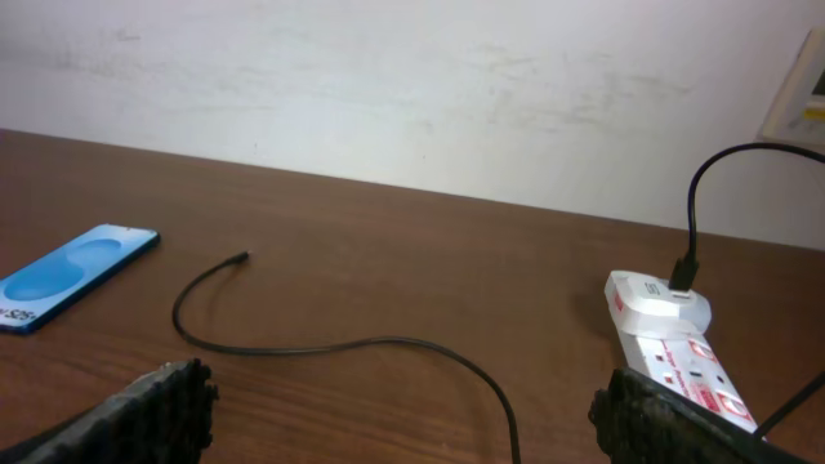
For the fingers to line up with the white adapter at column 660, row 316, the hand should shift 19.8 cm to the right.
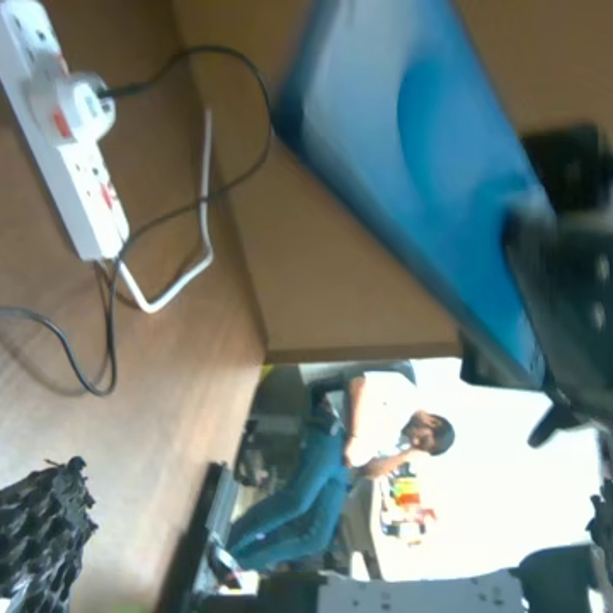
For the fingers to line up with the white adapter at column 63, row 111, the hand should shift 21.3 cm to the left.
